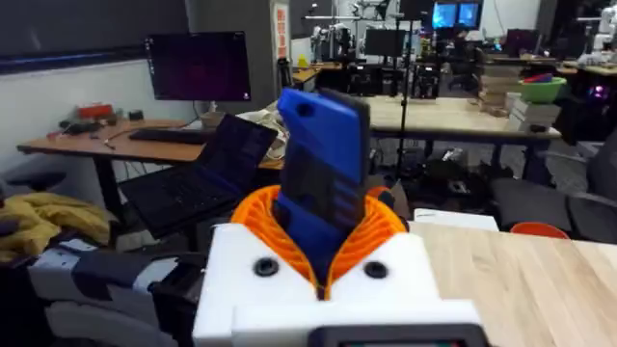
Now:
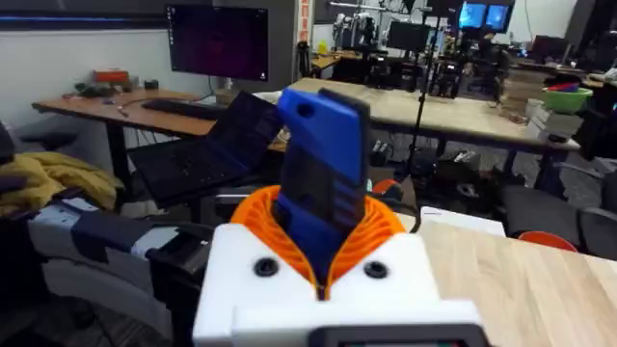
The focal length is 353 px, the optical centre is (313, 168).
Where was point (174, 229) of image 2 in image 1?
[173, 260]
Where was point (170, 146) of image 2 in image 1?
[160, 176]
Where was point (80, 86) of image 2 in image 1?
[64, 123]
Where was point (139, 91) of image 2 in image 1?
[124, 122]
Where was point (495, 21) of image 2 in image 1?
[467, 19]
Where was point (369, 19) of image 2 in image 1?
[345, 30]
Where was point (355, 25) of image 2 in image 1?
[332, 36]
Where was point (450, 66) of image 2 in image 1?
[428, 68]
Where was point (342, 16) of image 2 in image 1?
[318, 29]
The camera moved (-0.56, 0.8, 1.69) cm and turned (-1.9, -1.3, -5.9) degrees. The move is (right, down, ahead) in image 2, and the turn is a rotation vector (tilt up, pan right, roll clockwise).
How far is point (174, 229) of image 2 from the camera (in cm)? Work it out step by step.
Same point in image 1: (173, 260)
Lens distortion: small
Without the rotation = (173, 260) rotated by (1.9, 1.3, 5.9) degrees = (175, 233)
Parallax in y = 233 - 229 = 4 px, too small to triangulate
Depth by eye ≈ 39.6 cm
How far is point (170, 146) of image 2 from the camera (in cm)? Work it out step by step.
Same point in image 1: (160, 176)
Lens distortion: small
Without the rotation = (160, 176) rotated by (1.9, 1.3, 5.9) degrees = (170, 149)
Parallax in y = 149 - 146 = 3 px, too small to triangulate
Depth by eye ≈ 107.2 cm
